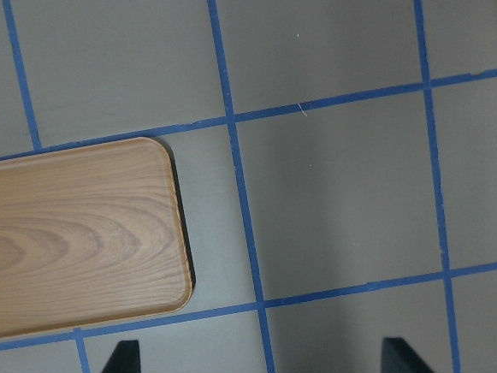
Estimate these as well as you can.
Question: How far does the hand have to reach forward to get level with the brown wooden tray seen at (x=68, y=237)?
A. 0.176 m
B. 0.343 m
Answer: B.

Question: What's the lateral misalignment of the brown wooden tray relative to the jaws?
A. right 0.218 m
B. left 0.218 m
Answer: B.

